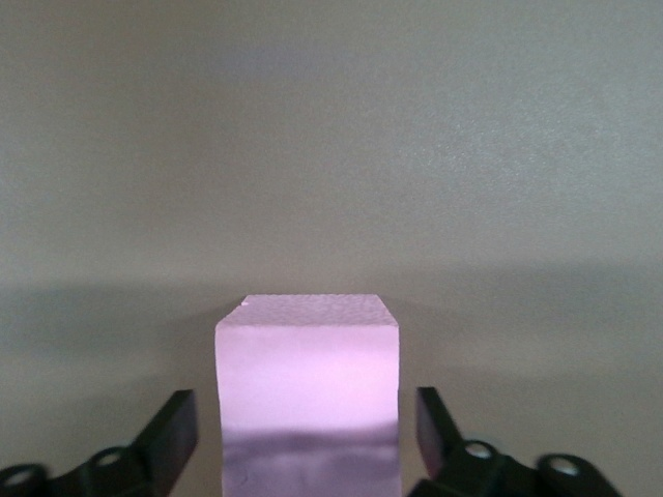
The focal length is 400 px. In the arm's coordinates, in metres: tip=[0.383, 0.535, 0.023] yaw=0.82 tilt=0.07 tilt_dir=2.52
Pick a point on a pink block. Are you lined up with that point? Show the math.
Pink block: pixel (307, 362)
Going straight down, the gripper lands at: (307, 395)
Error right in the picture ≈ 0.004 m
Error up in the picture ≈ 0.028 m
Picture right, in the arm's axes = (cos(yaw), sin(yaw)) = (cos(0.82), sin(0.82)) = (0.682, 0.731)
Picture up, in the arm's axes = (-sin(yaw), cos(yaw)) = (-0.731, 0.682)
Move = error right * picture right + error up * picture up = 0.004 * (0.682, 0.731) + 0.028 * (-0.731, 0.682) = (-0.018, 0.022) m
New position = tip + move = (0.383, 0.535) + (-0.018, 0.022) = (0.365, 0.557) m
Length of the move = sqrt((-0.018)^2 + 0.022^2) = 0.028 m
Lined up (within 0.02 m)? 0.028 >= 0.02, so no
